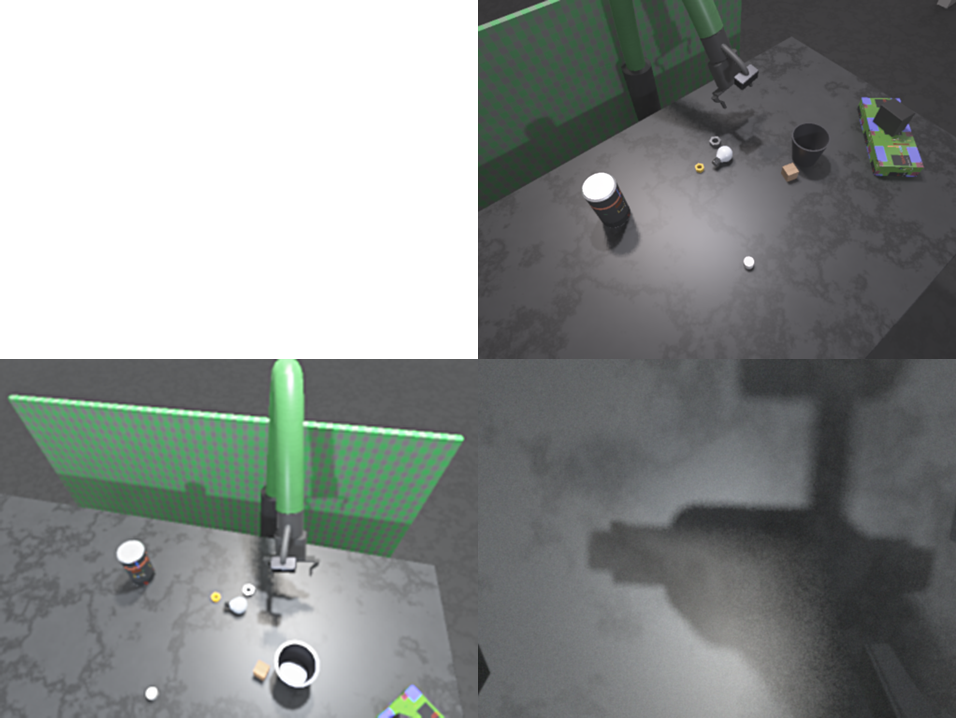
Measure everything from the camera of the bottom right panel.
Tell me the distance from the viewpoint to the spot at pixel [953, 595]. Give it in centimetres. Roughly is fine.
16 centimetres

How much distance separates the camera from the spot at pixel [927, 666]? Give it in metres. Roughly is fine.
0.16 metres

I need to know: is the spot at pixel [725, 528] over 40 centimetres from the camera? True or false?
false

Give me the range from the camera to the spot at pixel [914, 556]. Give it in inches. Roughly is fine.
6 inches

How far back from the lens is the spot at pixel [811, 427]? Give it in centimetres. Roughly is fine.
15 centimetres

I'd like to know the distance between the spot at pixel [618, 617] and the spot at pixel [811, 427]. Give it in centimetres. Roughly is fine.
11 centimetres

